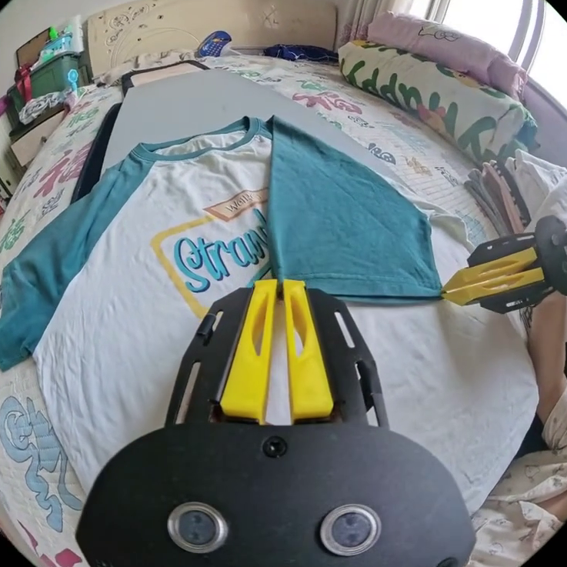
the depth at pixel (331, 140), in inches? Leave out the unit.
15.7
camera to pixel (428, 266) distance pls
Report lengths in inches. Leave out the unit.
10.3
What depth would a depth sensor at the camera report for pixel (372, 161), in inches? Leave out the unit.
14.9
